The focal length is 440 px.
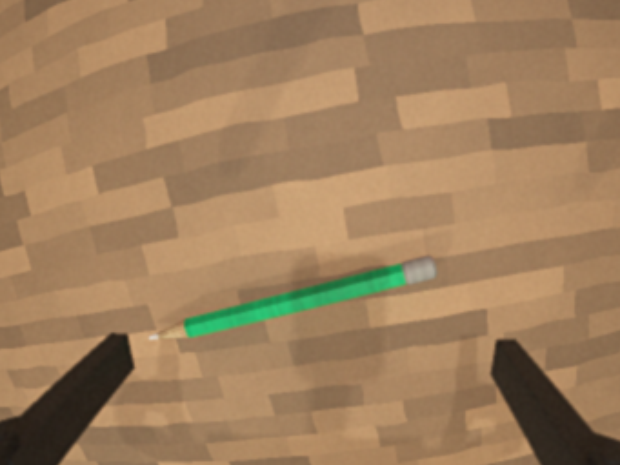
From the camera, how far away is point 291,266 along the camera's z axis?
14.7 cm

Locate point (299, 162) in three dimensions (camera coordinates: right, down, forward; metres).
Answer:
(-0.004, -0.022, 0.140)

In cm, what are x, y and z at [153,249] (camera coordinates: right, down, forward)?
(-5.6, 0.6, 15.1)

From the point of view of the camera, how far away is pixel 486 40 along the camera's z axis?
4.92 inches

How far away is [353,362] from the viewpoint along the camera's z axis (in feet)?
0.504

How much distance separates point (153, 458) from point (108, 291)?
0.082 meters

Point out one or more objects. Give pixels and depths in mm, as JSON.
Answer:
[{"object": "pencil", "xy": [304, 298], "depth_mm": 142}]

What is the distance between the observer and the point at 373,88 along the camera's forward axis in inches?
5.21

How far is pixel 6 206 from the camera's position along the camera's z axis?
0.153 meters

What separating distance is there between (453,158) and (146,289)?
118 mm

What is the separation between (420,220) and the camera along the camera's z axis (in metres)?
0.140

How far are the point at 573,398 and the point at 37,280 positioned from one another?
9.05 inches

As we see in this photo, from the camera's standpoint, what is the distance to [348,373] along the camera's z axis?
0.507 feet

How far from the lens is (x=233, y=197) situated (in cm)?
14.4
